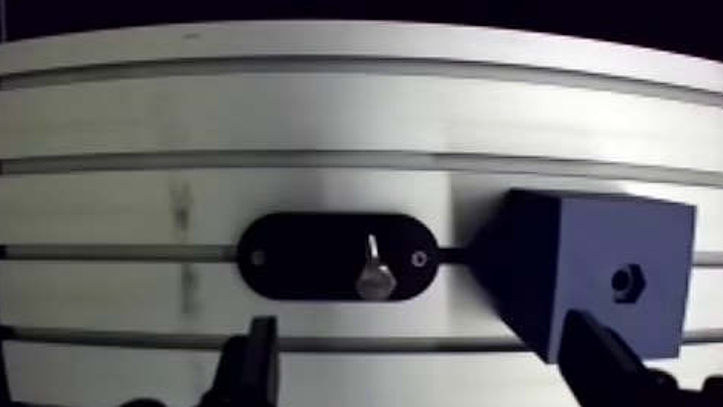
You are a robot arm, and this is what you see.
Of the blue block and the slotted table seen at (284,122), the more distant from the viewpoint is the slotted table.
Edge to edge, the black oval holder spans 4.4 centimeters.
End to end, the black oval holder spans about 10.5 centimeters.
